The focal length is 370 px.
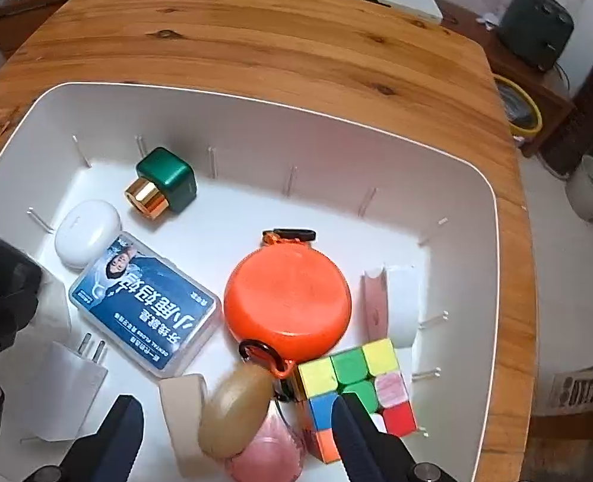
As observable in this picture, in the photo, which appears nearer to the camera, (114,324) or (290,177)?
(114,324)

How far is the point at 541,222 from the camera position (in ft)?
3.90

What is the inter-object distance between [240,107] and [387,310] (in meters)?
0.15

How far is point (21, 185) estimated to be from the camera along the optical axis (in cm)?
20.0

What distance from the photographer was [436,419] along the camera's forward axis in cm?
18.4

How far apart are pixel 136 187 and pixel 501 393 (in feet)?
1.02

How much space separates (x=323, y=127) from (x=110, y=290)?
162mm

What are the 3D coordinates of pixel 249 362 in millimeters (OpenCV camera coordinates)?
(-25, 67, 195)

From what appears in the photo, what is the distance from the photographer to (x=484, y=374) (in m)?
0.16

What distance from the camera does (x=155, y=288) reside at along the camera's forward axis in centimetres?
20.2

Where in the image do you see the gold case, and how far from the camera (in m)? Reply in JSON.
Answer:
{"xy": [233, 408], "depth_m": 0.167}

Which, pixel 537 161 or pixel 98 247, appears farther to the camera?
pixel 537 161

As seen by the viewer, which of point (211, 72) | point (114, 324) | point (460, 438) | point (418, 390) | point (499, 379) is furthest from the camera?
point (211, 72)

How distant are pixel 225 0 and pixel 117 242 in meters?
0.39

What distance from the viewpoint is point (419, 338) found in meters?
0.24

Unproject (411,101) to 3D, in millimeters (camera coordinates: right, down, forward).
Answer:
(125, -151, 361)

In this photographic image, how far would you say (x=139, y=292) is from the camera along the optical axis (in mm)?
199

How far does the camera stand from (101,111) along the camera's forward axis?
0.742 ft
